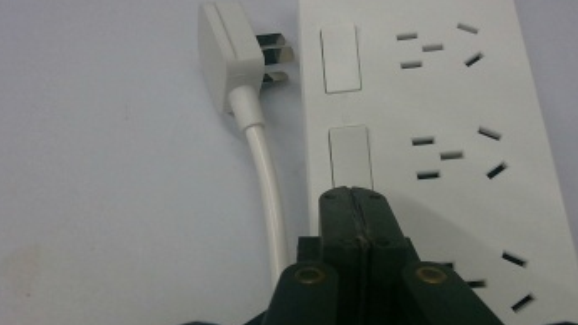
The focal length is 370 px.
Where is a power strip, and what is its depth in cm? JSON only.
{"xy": [426, 128], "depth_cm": 13.0}
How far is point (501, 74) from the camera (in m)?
0.132
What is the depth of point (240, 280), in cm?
15.0
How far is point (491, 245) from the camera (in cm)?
11.9
